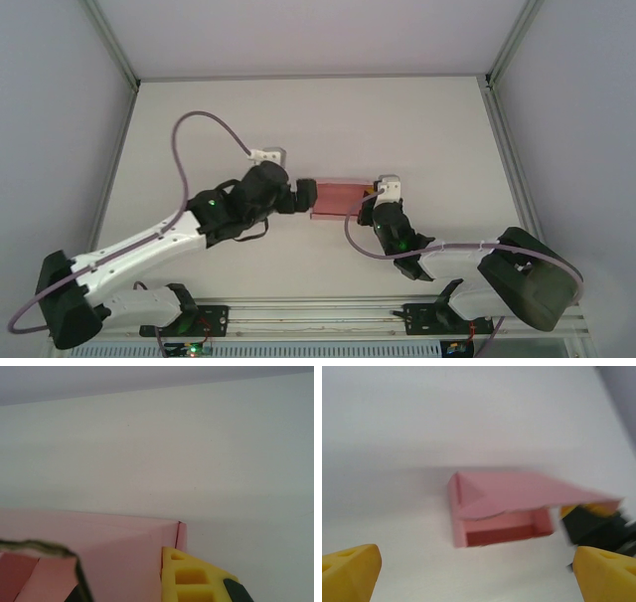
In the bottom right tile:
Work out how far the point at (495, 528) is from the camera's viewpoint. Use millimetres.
308 mm, roughly.
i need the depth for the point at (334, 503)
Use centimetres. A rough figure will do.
About 24 cm from the camera.
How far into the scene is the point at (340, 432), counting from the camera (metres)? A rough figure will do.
About 0.27 m.
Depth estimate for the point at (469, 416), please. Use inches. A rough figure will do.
Maybe 14 in.
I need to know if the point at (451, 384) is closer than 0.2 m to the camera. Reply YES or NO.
NO
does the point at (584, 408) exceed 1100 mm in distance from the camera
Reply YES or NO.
NO
